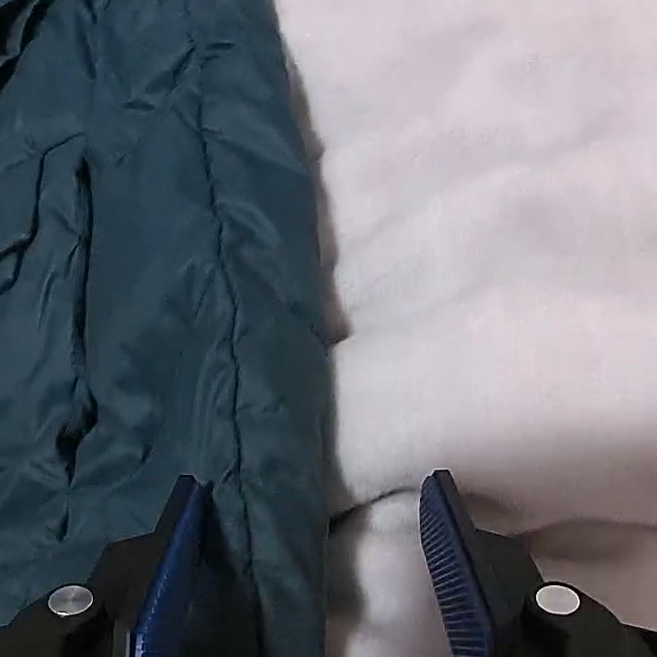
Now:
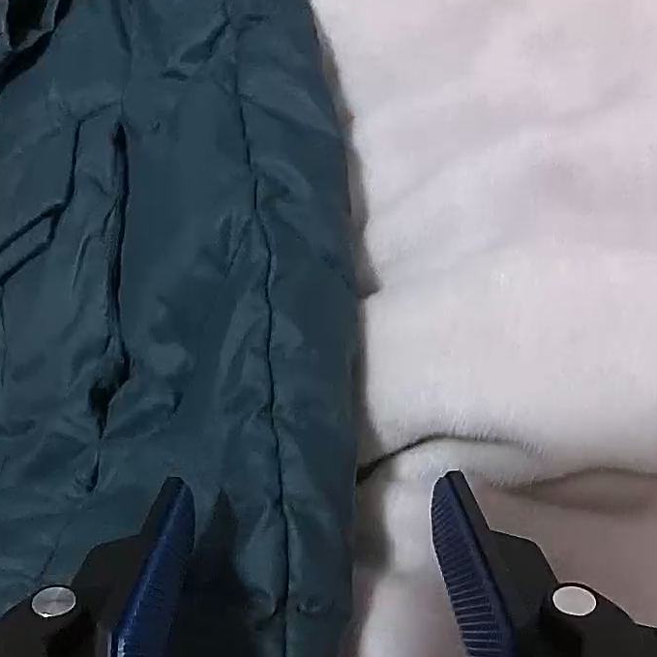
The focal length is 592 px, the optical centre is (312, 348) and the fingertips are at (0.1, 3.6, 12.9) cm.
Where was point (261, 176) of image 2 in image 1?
[226, 219]
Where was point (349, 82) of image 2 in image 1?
[318, 113]
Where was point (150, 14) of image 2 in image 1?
[115, 41]
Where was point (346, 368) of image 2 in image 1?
[315, 421]
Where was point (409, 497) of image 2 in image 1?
[382, 548]
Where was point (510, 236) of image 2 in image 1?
[484, 281]
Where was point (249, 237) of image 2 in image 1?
[213, 287]
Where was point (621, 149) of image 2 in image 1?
[601, 187]
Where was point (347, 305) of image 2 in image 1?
[315, 354]
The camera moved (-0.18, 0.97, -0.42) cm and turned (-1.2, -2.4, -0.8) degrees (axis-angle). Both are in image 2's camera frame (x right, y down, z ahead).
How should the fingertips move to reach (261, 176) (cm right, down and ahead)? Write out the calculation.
Same point in image 1: (226, 219)
Lens distortion: too large to triangulate
Estimated depth: about 16.3 cm
Right of the camera: about -1.5 cm
Down from the camera: about -4.9 cm
From the fingertips = (right, down, depth) - fingertips = (-1.5, -4.9, 16.3) - (0.1, 3.6, 12.9) = (-1.6, -8.5, 3.4) cm
If I closed now, would that point be between the fingertips? no
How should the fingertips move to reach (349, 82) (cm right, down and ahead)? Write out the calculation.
Same point in image 1: (318, 113)
Lens distortion: too large to triangulate
Estimated depth: about 19.0 cm
Right of the camera: about 1.3 cm
Down from the camera: about -9.2 cm
From the fingertips = (right, down, depth) - fingertips = (1.3, -9.2, 19.0) - (0.1, 3.6, 12.9) = (1.2, -12.8, 6.1) cm
If I closed now, would that point be between the fingertips? no
